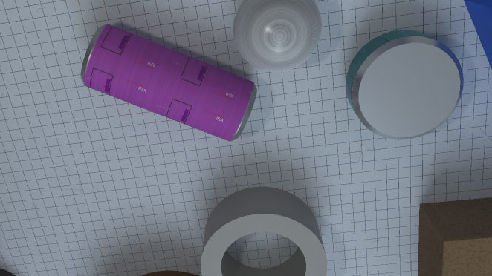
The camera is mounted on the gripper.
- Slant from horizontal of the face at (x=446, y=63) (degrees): 0
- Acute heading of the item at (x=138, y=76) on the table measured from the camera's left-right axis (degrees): 23
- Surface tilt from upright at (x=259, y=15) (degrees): 54
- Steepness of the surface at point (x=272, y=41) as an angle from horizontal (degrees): 10
